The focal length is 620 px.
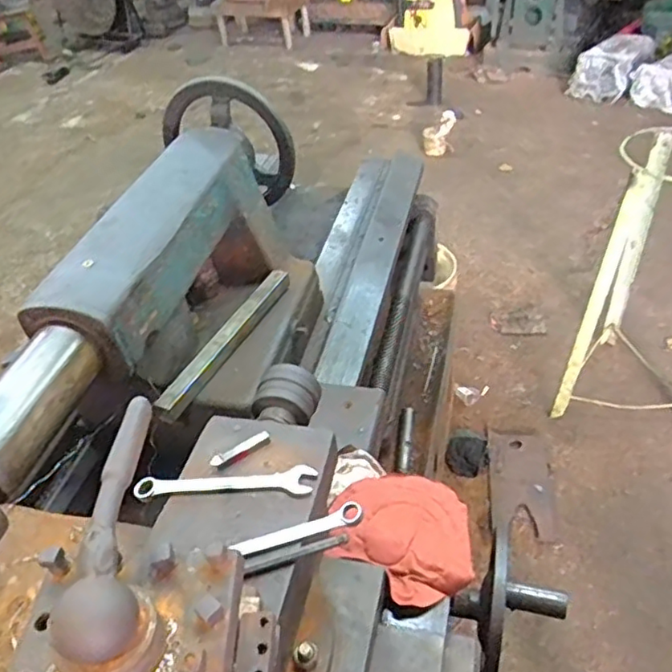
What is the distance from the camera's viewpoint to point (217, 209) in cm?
83.6

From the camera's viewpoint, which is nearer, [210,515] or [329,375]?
[210,515]

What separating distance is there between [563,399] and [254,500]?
4.864 ft

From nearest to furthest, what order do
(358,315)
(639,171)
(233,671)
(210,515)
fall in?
(233,671) → (210,515) → (358,315) → (639,171)

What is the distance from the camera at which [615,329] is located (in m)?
2.040

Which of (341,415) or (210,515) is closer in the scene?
(210,515)

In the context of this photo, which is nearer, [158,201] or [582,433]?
[158,201]

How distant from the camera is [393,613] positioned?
0.586m

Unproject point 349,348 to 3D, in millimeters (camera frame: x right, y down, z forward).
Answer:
(22, 20, 983)

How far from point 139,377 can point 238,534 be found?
0.254 m

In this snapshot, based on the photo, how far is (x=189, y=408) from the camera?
81.8 cm

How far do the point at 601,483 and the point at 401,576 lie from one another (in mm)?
1270

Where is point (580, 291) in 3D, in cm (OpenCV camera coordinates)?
(97.1, -17.7, 243.4)

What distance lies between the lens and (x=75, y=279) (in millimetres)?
678

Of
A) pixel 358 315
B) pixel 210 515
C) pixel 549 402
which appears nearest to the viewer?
pixel 210 515

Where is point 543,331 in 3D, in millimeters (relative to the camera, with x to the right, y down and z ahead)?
(728, -13, 2138)

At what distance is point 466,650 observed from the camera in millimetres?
575

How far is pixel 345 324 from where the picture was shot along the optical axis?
1017 mm

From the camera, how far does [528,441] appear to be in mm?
1806

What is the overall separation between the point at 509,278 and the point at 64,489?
1.902 metres

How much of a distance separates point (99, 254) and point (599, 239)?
7.585ft

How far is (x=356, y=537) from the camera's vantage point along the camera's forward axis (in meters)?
0.662

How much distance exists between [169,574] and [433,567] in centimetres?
31.1
